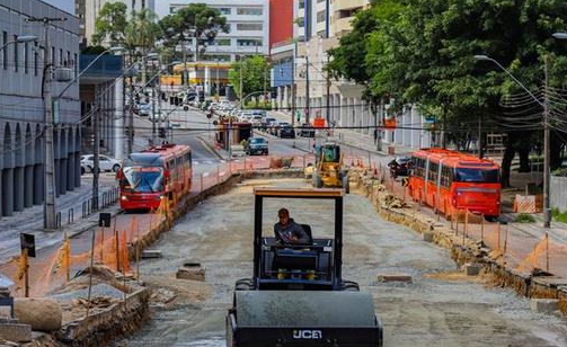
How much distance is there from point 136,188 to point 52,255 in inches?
894

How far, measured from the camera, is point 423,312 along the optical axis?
35.2 meters

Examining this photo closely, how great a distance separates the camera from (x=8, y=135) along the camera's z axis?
73.1 meters

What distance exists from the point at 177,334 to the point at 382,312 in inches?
253

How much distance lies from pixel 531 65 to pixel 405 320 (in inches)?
1682

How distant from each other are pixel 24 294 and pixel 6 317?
9.31 metres

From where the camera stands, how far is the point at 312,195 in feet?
78.7

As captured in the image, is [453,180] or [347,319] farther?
[453,180]

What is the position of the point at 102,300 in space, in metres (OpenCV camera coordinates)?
(-3.86, 2.70, 30.27)

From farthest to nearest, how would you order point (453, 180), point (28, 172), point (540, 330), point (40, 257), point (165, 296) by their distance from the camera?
1. point (28, 172)
2. point (453, 180)
3. point (40, 257)
4. point (165, 296)
5. point (540, 330)

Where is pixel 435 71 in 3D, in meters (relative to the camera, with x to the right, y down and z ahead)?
(8.16, -5.47, 76.16)

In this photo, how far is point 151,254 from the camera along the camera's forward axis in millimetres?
52585

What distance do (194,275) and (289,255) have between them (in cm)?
2078

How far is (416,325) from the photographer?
3240 centimetres

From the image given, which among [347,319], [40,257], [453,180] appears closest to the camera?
[347,319]

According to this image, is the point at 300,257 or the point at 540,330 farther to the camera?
the point at 540,330

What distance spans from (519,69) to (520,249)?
72.5 feet

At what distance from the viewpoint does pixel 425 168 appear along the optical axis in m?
76.0

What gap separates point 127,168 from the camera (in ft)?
240

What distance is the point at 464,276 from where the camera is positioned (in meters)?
46.5

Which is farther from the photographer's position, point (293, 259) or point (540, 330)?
point (540, 330)

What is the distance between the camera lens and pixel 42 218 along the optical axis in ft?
236

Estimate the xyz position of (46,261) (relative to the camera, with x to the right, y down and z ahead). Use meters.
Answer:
(-7.75, 2.90, 46.57)
